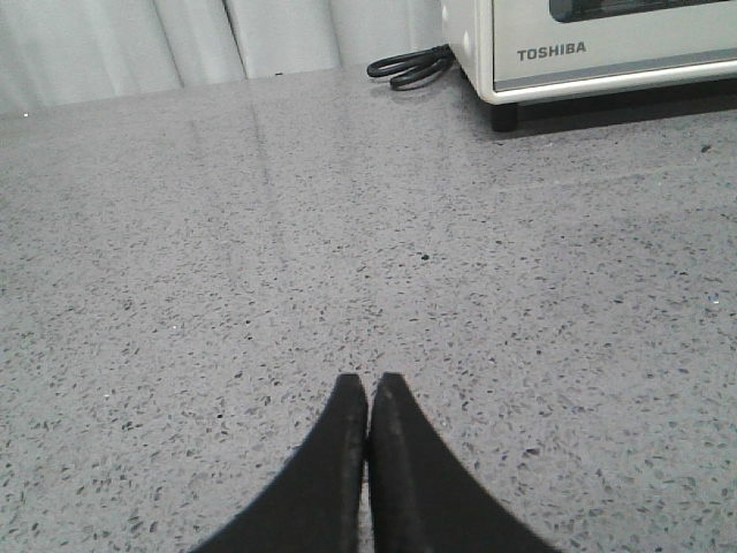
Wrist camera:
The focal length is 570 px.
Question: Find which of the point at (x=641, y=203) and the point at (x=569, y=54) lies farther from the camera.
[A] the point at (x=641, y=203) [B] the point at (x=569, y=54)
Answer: [B]

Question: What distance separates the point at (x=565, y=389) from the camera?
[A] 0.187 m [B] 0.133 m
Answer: [A]

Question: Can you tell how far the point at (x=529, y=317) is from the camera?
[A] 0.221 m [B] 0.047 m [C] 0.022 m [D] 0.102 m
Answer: [A]

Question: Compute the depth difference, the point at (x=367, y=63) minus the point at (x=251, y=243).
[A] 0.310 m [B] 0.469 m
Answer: [A]

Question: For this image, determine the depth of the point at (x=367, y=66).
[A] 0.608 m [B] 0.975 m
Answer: [A]

